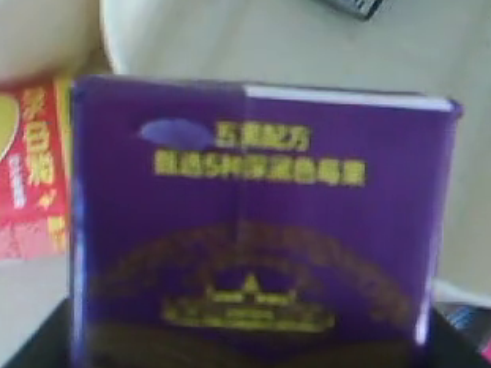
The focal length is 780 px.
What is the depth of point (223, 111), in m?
0.085
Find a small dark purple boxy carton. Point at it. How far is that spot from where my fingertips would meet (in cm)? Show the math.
Where the fingertips would meet: pixel (235, 349), depth ≈ 12.0 cm
Small dark purple boxy carton: pixel (258, 240), depth ≈ 8.8 cm
Ahead = object depth - fingertip depth = 8.8 - 12.0 = -3.2 cm
Right of the fingertips ≈ 0.3 cm
Down from the fingertips ≈ -2.1 cm
Straight-line distance = √(ahead² + right² + down²) = √((-3.2)² + 0.3² + (-2.1)²) = 3.8 cm
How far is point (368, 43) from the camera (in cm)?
37.9
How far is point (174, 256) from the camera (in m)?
0.088
